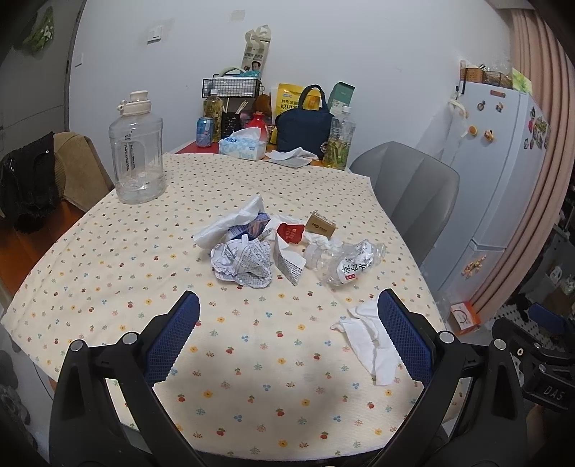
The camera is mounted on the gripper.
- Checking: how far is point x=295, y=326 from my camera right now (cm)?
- 23.1 cm
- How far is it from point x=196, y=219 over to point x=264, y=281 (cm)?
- 18.4 cm
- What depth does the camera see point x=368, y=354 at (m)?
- 0.208 m
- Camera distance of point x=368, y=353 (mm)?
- 210 mm
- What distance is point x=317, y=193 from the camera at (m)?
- 0.543 m
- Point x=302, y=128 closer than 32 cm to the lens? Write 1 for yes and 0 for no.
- 0
